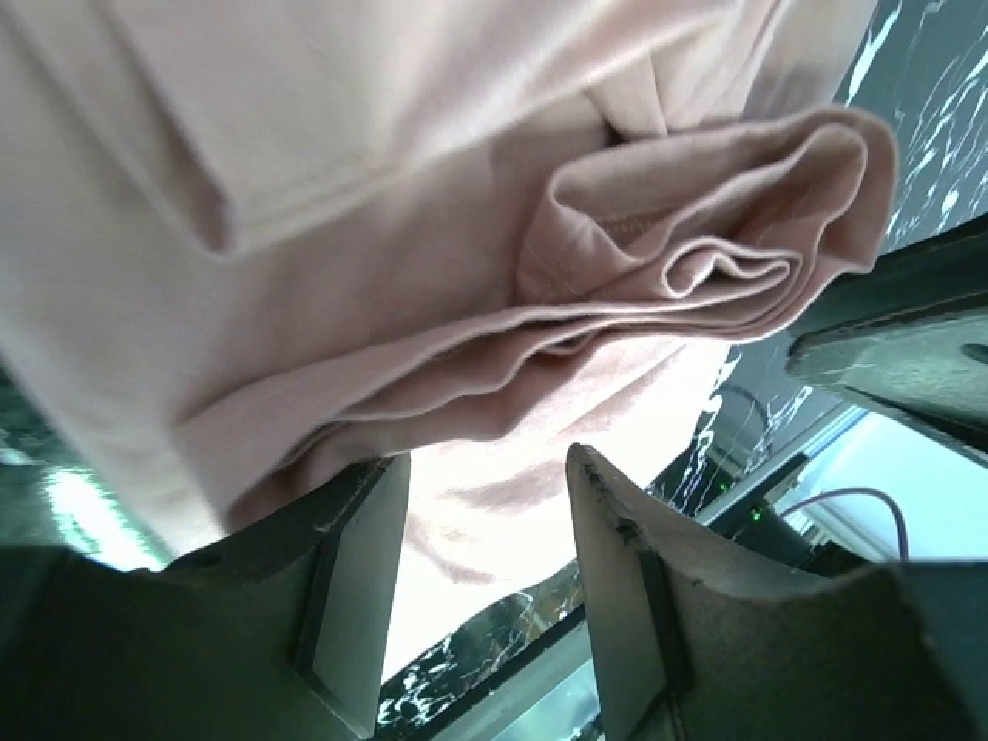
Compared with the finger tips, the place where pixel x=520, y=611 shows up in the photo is lower.
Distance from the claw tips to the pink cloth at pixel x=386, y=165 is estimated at 8 cm.
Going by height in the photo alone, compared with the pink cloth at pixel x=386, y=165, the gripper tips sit lower.
